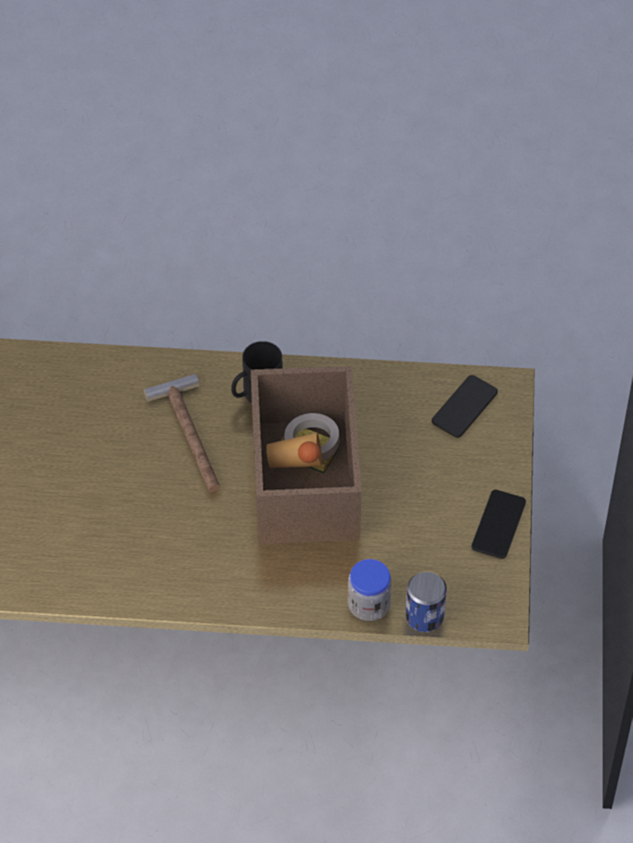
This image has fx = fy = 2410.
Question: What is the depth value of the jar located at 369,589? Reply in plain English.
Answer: The depth of the jar located at 369,589 is 4.53 m.

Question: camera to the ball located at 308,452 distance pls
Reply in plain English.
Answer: Judging by eye, the ball located at 308,452 is 4.65 m from the camera.

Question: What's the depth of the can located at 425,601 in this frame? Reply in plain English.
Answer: The camera is separated from the can located at 425,601 by 4.51 m.

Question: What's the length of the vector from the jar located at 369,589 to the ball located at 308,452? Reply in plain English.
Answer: Between the jar located at 369,589 and the ball located at 308,452, the distance is 0.31 m.

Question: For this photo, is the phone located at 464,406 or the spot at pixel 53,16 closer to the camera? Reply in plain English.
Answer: Depth-wise, of the phone located at 464,406 and the spot at pixel 53,16, the nearer is the phone located at 464,406.

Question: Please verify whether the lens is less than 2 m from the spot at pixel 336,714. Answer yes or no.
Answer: No

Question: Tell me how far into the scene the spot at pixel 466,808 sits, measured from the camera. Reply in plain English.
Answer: In this image, the depth of the spot at pixel 466,808 is roughly 5.10 m.

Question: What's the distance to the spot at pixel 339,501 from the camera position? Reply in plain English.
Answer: Looking through the camera, the spot at pixel 339,501 is about 4.60 m away.

